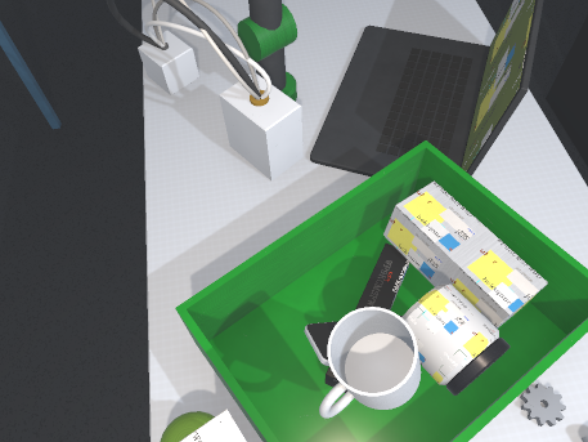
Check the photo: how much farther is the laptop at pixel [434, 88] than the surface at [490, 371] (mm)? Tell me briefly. About 267 mm.
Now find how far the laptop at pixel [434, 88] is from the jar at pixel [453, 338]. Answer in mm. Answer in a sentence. The distance is about 521 mm.
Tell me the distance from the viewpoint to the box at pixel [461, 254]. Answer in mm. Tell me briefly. 622 mm from the camera.
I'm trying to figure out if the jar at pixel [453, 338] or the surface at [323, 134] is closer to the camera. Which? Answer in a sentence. The closer one is the jar at pixel [453, 338].
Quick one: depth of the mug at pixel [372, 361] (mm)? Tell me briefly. Looks like 570 mm.
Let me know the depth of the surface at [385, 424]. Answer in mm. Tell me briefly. About 615 mm from the camera.
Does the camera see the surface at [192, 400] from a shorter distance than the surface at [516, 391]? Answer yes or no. No
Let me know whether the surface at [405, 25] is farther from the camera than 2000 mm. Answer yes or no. No
